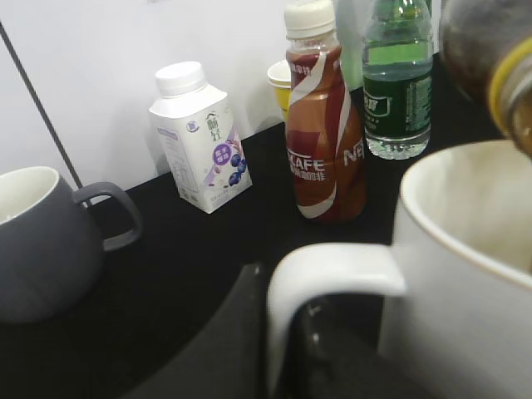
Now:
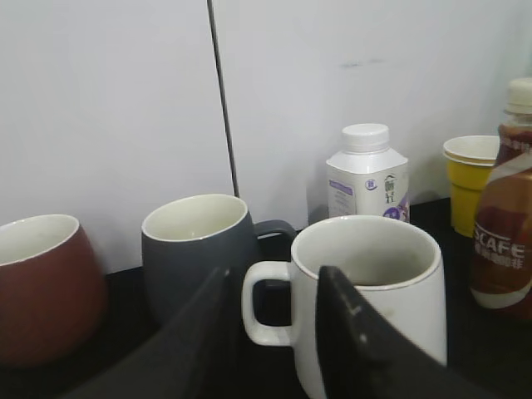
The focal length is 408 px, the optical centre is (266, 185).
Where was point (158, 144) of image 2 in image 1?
out of view
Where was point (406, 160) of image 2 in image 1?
[225, 94]
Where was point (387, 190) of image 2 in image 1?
[212, 128]
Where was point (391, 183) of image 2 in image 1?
[214, 120]
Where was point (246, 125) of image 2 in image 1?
[54, 83]
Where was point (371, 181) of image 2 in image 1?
[191, 123]
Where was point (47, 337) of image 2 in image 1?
out of view
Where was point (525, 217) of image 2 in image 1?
[318, 135]
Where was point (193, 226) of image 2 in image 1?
[12, 206]
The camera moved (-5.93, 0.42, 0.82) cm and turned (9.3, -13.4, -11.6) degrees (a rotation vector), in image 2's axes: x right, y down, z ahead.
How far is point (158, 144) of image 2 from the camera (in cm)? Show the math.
In image 1: out of view, so can't triangulate
Depth ≈ 37.0 cm
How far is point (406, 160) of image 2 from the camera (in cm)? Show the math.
In image 1: (225, 94)
Lens distortion: small
Corrected for the turn = (225, 94) rotated by (-9.3, 13.4, 11.6) degrees = (333, 164)
Parallax in x = 333 − 406 = -73 px
Pixels from centre = 333 − 266 = 67 px
Depth = (focal length × move right − pixels from centre × move ahead) / parallax = (408 × (-5.93) − 67 × 0.82) / (-73) = (-2419.44 − 54.94) / (-73) = -2474.38 / (-73) = 33.9 cm
